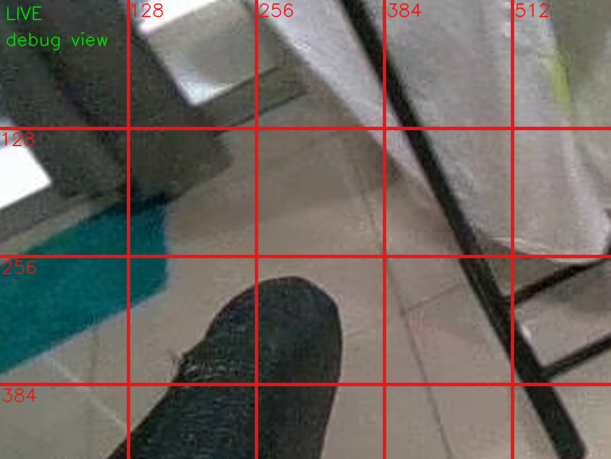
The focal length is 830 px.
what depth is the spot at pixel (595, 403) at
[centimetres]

95.1

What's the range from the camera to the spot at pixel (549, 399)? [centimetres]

95.8

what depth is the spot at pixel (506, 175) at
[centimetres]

83.1

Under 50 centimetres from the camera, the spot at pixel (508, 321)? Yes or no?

No

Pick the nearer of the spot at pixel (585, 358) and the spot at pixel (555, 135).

spot at pixel (555, 135)

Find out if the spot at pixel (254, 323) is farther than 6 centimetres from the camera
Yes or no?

Yes

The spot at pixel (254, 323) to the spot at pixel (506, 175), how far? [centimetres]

77.5

